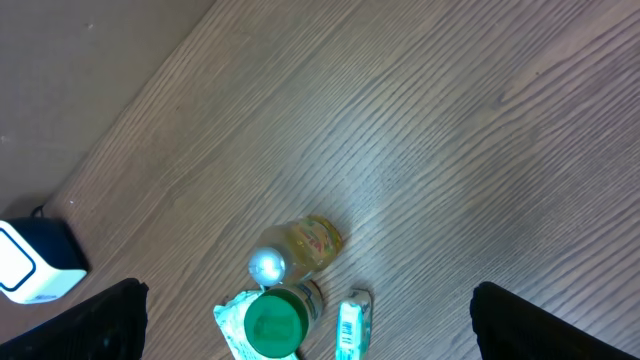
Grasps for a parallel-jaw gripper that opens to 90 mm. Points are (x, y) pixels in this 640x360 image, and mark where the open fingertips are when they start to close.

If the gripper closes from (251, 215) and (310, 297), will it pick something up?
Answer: Yes

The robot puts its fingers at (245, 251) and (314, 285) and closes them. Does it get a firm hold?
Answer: Yes

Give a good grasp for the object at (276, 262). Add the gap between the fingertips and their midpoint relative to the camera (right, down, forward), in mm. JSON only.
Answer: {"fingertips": [[269, 207], [298, 306]], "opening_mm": 88, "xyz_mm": [-29, 67, 280]}

